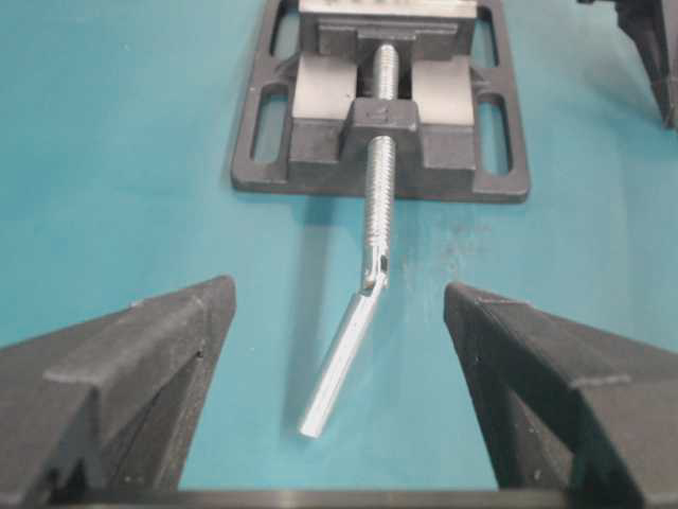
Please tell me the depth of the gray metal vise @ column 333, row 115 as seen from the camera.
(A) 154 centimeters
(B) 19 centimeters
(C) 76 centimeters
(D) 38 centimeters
D
